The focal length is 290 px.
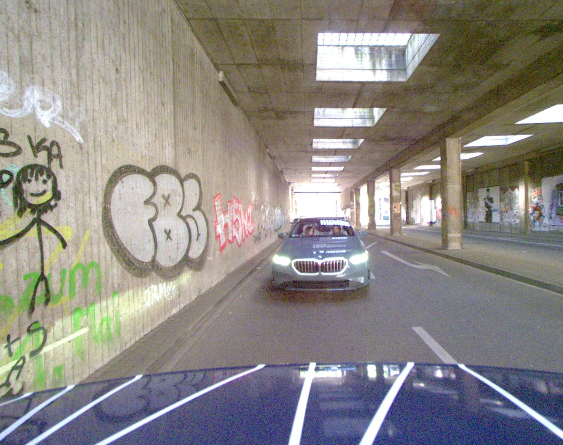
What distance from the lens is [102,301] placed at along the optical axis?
318cm

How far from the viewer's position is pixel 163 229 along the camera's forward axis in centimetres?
443

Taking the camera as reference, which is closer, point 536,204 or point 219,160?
point 219,160

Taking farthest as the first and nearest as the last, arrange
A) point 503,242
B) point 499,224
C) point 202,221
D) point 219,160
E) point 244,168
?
point 499,224 > point 503,242 > point 244,168 > point 219,160 > point 202,221

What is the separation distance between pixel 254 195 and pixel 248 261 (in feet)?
9.02

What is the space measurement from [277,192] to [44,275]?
16.9 meters

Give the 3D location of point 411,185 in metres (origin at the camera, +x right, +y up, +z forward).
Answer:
(16.60, 4.68, 35.06)

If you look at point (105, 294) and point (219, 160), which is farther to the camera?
point (219, 160)

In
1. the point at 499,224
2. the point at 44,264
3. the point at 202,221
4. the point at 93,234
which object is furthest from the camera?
the point at 499,224

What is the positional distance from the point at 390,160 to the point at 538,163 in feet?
27.8

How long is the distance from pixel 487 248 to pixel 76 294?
1366 cm

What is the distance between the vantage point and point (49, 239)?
260 centimetres

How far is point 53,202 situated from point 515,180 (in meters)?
22.6

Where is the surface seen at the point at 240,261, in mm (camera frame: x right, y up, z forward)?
(-1179, -1154, 8820)

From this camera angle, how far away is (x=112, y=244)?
3338 mm

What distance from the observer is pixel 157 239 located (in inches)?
167

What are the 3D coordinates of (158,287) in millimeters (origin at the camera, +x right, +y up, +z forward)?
(-1667, -892, 4241)

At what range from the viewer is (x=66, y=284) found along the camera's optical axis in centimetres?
276

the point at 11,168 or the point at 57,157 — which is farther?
the point at 57,157

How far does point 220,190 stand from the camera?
7078mm

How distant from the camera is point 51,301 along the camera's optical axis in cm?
261

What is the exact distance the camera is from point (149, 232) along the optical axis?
4053mm

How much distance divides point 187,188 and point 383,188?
37812 millimetres
